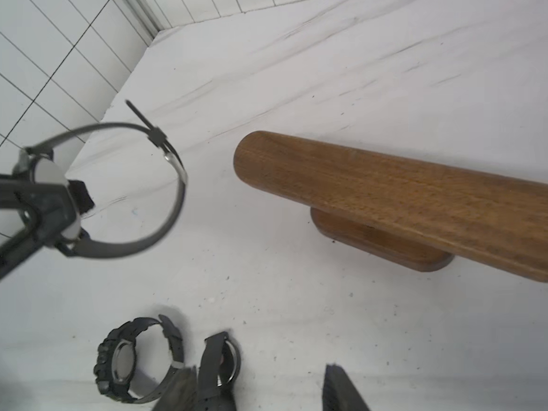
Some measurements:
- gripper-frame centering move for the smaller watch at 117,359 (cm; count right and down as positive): -14, 18
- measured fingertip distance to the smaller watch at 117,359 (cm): 28
